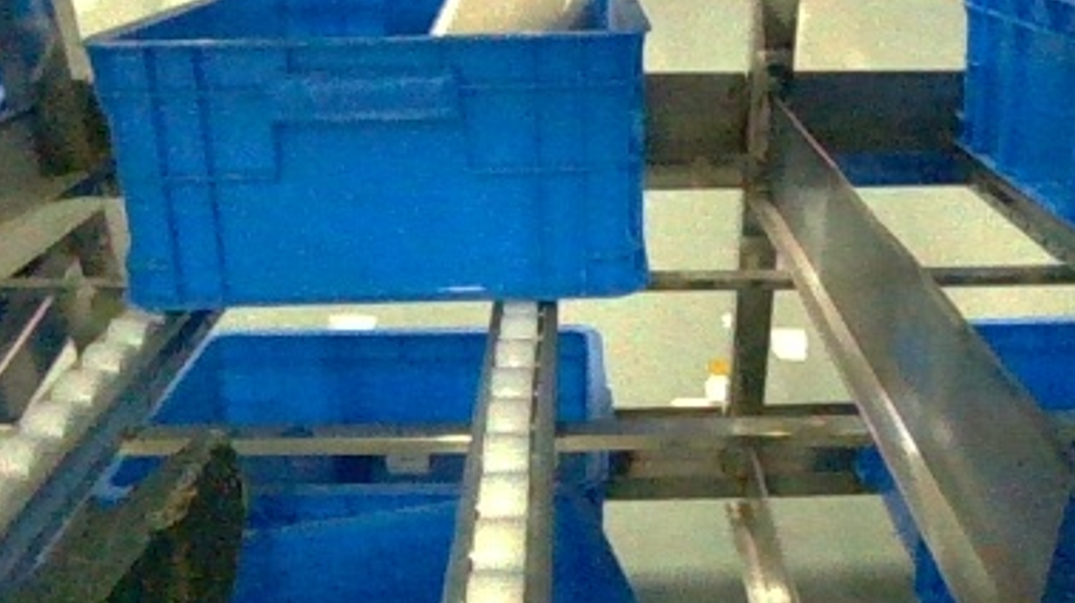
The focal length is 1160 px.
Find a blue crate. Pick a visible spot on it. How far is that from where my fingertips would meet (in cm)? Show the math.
Where the fingertips would meet: at (724, 483), depth ≈ 10.0 cm
Blue crate: at (490, 152), depth ≈ 66.0 cm
Forward = object depth − fingertip depth = 66.0 − 10.0 = 56.0 cm
Right of the fingertips ≈ -8.5 cm
Down from the fingertips ≈ -6.3 cm
Distance = √(forward² + right² + down²) = √(56.0² + (-8.5)² + (-6.3)²) = 57.0 cm
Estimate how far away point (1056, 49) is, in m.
0.850
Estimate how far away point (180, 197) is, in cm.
65.9
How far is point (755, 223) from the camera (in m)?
1.050
